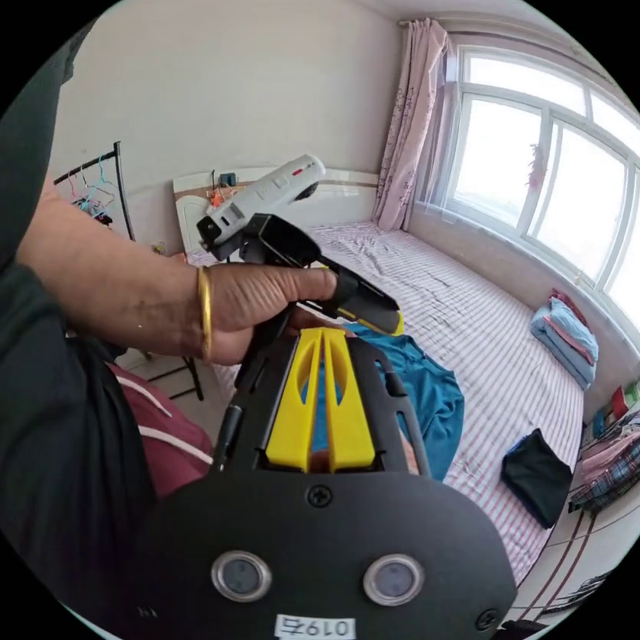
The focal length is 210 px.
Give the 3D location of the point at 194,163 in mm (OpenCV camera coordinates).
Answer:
(-857, -1086, 1099)

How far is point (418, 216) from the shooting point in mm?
1806

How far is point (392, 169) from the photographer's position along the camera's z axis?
5.438ft

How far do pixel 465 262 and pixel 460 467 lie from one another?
5.598 ft

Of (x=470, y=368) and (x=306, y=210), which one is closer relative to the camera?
(x=470, y=368)

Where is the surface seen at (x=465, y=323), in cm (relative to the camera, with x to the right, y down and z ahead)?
(74.1, 0.9, 94.8)

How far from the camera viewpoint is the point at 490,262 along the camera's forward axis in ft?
4.557

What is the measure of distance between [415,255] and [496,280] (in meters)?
0.734

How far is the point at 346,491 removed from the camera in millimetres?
43

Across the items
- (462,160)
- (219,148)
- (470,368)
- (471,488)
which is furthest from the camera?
(462,160)

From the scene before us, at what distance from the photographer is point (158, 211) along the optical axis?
1162 millimetres

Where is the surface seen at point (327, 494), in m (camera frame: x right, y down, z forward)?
(0.002, 0.045, 0.044)

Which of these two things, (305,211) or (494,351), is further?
(305,211)

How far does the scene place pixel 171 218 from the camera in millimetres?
1238

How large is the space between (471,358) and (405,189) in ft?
5.360

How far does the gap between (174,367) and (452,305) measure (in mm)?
1820

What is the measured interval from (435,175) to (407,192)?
361mm

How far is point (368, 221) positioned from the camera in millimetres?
2039

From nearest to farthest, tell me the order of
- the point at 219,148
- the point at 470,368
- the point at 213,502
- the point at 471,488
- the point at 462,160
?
the point at 213,502, the point at 471,488, the point at 470,368, the point at 219,148, the point at 462,160

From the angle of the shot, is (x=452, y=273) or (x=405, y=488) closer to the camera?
(x=405, y=488)

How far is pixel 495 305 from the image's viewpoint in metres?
1.118

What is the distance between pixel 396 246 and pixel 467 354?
1.144 m

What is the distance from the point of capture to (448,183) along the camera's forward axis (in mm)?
1588
